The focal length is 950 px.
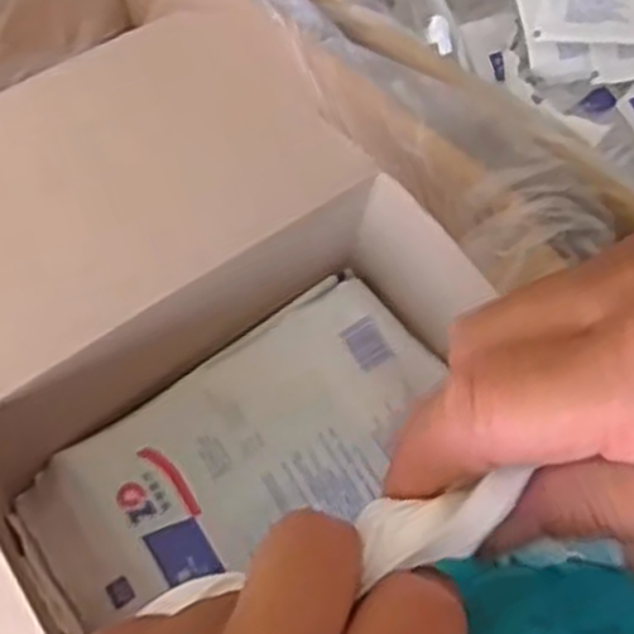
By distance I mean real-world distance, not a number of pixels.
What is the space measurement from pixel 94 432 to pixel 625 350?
0.33 m

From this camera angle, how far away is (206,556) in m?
0.47

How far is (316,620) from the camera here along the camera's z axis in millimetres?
188

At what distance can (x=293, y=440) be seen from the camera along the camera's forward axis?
0.48m

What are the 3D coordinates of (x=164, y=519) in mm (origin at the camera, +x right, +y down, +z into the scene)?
(-66, 89, 464)

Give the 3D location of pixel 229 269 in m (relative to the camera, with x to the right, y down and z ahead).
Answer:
(-0.042, -0.024, 0.483)

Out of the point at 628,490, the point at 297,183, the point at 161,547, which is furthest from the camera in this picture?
the point at 161,547

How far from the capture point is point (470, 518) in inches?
8.24

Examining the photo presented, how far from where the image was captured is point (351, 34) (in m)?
0.72

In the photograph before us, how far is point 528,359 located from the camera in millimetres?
197

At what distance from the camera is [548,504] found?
0.710ft

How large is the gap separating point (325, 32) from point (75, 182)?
376mm

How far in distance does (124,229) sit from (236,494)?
0.15 m

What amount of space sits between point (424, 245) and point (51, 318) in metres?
0.15

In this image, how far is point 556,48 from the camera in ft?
2.27

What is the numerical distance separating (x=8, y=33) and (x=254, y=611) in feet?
2.65

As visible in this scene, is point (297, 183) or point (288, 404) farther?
point (288, 404)

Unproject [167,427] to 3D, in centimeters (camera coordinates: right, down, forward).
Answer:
(-6.9, 5.0, 47.8)

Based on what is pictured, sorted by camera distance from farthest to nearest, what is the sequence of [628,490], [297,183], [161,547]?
[161,547] > [297,183] > [628,490]

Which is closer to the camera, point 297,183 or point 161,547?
point 297,183

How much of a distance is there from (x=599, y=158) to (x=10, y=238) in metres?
0.43

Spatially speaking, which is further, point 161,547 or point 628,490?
point 161,547

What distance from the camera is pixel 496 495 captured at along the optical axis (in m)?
0.21
